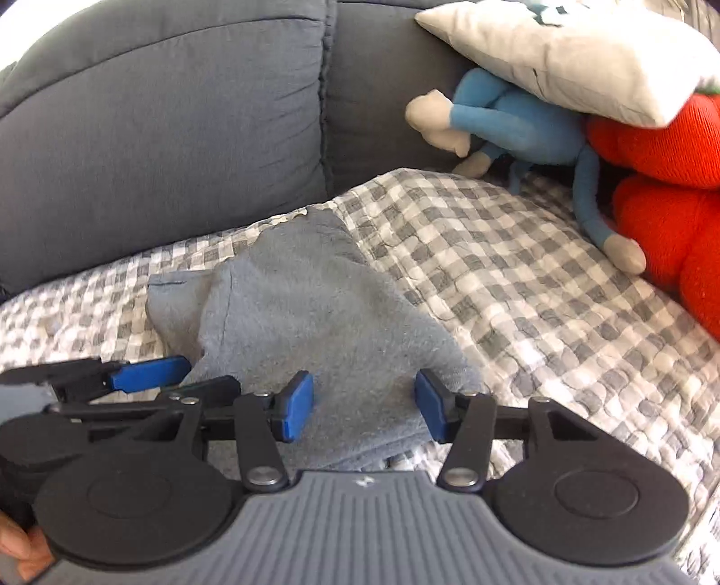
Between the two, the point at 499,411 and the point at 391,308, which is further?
the point at 391,308

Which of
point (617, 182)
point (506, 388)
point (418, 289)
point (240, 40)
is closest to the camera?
point (506, 388)

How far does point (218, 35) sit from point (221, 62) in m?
0.044

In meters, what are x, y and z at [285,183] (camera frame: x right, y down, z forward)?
(-0.091, -0.134, 0.369)

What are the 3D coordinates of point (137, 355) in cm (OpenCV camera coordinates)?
(-18.2, 4.6, 22.2)

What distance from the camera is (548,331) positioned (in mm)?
212

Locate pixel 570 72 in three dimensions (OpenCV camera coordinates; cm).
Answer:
(19.2, -20.8, 21.0)

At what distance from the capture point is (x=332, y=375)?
14.9 centimetres

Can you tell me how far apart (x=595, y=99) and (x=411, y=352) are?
0.276m

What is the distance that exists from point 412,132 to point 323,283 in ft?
0.918

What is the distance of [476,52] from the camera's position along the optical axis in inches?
12.23

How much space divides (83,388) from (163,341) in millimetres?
87

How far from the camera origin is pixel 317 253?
0.280m

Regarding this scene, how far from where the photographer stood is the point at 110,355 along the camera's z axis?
222mm

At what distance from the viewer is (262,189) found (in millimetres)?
355

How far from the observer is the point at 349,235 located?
29.6 centimetres

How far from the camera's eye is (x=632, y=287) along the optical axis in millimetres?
224

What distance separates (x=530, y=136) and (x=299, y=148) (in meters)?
0.268

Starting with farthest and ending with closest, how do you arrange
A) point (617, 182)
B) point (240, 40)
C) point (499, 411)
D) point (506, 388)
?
1. point (617, 182)
2. point (240, 40)
3. point (506, 388)
4. point (499, 411)

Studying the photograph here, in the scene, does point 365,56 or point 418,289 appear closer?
point 418,289

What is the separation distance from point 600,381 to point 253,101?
0.412 metres

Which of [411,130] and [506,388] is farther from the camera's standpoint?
[411,130]

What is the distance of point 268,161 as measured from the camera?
344 mm
